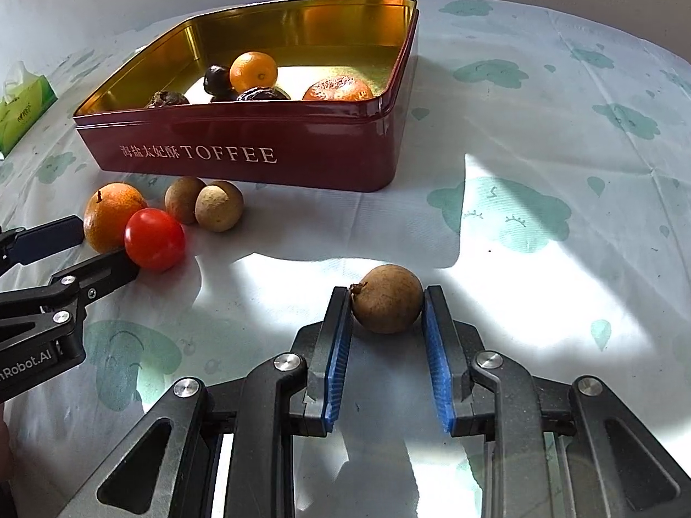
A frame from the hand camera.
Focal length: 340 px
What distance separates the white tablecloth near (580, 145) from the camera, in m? 0.190 m
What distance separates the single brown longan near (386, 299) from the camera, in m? 0.107 m
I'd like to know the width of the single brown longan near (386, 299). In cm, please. 2.4 cm
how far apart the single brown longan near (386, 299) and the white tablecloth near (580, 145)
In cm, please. 16.6 cm
